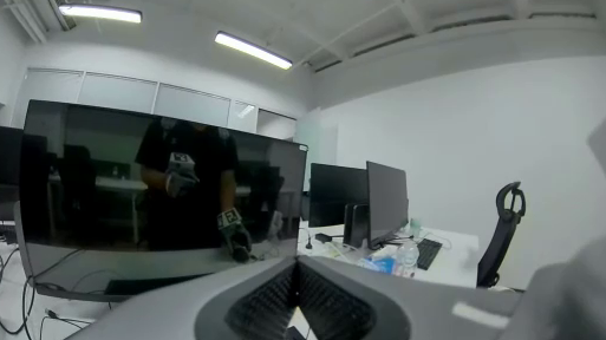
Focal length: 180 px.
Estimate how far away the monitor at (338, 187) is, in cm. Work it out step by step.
Physical span ≈ 35.1 cm
Edge pixels: (337, 224), (339, 166)
Span in the image = √((339 - 337)² + (224 - 166)²) = 58 px
Depth = focal length × physical span / span in the image = 180 × 35.1 / 58 = 108.9 cm
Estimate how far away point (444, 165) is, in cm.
168.3
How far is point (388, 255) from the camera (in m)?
0.62
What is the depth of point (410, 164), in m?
2.02
